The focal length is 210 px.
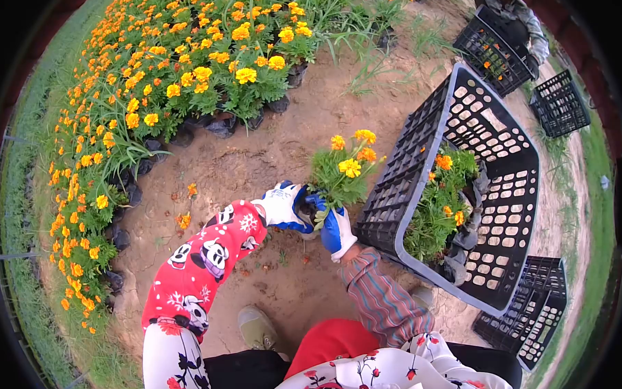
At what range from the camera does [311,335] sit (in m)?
0.363

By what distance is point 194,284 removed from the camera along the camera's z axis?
0.228 metres

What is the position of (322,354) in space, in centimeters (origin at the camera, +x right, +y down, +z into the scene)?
(2.2, 29.8, 31.1)

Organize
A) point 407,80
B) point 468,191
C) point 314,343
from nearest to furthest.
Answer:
point 314,343
point 468,191
point 407,80

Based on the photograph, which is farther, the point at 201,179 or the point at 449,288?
the point at 201,179

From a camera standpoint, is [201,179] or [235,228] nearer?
[235,228]

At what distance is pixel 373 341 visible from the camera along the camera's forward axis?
1.184 feet

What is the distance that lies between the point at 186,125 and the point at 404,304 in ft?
2.191

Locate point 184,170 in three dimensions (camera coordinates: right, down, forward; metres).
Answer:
(-0.369, -0.074, 0.536)

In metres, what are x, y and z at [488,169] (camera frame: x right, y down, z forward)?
(0.573, -0.091, 0.496)

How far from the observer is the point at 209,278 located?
26.3 cm

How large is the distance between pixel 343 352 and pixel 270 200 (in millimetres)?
332

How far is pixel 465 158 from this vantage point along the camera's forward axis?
454mm

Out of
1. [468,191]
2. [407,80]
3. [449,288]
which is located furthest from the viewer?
[407,80]

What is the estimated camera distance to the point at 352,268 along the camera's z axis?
0.346 metres

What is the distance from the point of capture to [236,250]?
0.312 m

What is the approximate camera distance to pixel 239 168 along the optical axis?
54.8 centimetres

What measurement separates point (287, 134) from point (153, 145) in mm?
422

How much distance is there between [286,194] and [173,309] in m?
0.287

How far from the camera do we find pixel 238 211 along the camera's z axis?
1.123ft

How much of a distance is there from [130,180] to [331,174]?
615 millimetres

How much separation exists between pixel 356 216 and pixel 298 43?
0.447 meters

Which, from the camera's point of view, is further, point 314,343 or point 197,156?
point 197,156
